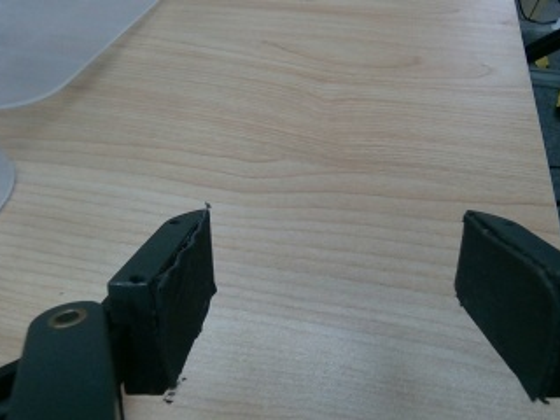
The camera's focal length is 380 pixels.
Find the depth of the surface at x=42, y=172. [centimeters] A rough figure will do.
I'd say 19 cm.
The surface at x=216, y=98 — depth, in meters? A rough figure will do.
It's about 0.21 m away.
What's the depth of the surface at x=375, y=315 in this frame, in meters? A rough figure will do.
The depth is 0.14 m.
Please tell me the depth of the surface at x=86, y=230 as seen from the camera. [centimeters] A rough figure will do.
Estimated at 17 cm.
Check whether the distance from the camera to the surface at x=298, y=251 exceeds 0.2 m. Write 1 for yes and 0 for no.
0
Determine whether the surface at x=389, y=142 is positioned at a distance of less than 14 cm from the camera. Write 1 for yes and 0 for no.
0
